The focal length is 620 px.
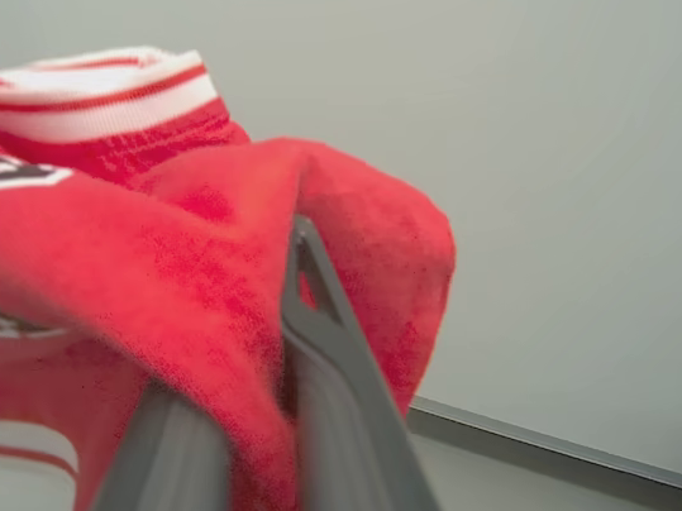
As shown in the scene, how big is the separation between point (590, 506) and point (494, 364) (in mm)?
204

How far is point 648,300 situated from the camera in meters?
0.656

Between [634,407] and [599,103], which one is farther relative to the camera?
[634,407]

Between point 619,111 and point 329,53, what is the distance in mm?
266

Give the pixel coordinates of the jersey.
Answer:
(93,258)

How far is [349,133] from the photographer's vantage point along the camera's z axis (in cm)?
64.4

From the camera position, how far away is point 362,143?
646mm

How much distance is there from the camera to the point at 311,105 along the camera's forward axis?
0.639m

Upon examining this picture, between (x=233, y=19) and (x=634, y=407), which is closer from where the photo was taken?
(x=233, y=19)

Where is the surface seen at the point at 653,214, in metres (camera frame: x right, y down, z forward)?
(0.283, -0.040, 0.614)

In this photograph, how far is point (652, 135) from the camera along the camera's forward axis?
0.581 meters

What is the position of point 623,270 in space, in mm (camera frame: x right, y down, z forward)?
(268, 11, 648)

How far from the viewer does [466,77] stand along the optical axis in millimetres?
590

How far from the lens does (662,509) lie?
79.5cm

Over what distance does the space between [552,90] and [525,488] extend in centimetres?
47.1

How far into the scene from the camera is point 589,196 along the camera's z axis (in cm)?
62.1

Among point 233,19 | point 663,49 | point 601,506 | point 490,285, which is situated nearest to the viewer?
point 663,49

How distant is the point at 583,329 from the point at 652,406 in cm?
11.0
